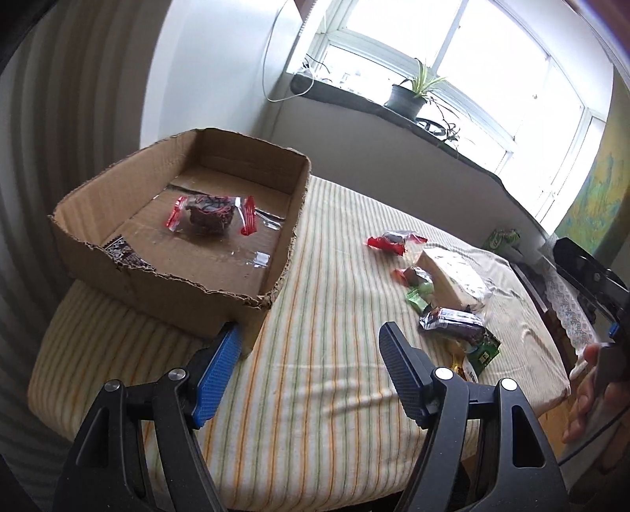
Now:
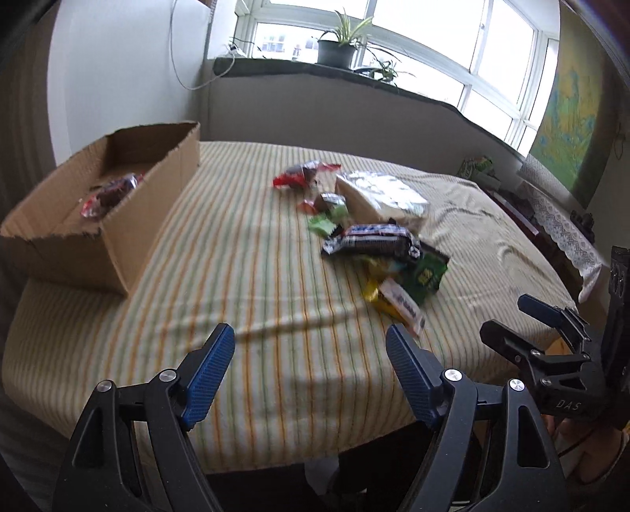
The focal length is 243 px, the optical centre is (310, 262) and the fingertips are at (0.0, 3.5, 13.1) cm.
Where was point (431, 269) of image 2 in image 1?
[488, 352]
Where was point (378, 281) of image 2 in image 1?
[457, 358]
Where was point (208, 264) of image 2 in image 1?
[334, 327]
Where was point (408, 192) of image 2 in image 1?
[475, 277]
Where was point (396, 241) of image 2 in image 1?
[476, 330]
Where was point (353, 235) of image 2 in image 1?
[446, 319]
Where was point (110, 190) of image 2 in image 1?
[212, 211]
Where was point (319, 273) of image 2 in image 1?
[418, 346]
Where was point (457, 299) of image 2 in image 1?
[496, 374]
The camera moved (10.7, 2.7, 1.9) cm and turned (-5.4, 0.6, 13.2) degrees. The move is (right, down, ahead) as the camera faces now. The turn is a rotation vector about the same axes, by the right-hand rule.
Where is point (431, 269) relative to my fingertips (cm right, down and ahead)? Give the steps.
Match in image 1: (488, 352)
Lens distortion: too large to triangulate
Estimated depth ~ 19.4 cm
Right of the camera ~ 10.6 cm
Down from the camera ~ 0.7 cm
From the fingertips = (right, down, depth) - fingertips = (10.6, 0.7, 19.4) - (0.0, 3.5, 13.1) = (10.6, -2.8, 6.3) cm
If I closed now, would that point be between the fingertips? no
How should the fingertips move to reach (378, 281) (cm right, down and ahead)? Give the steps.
Match in image 1: (457, 358)
Lens distortion: too large to triangulate
Estimated depth ~ 18.7 cm
Right of the camera ~ 5.4 cm
Down from the camera ~ 1.5 cm
From the fingertips = (right, down, depth) - fingertips = (5.4, 1.5, 18.7) - (0.0, 3.5, 13.1) = (5.4, -2.0, 5.6) cm
If I closed now, would that point be between the fingertips? no
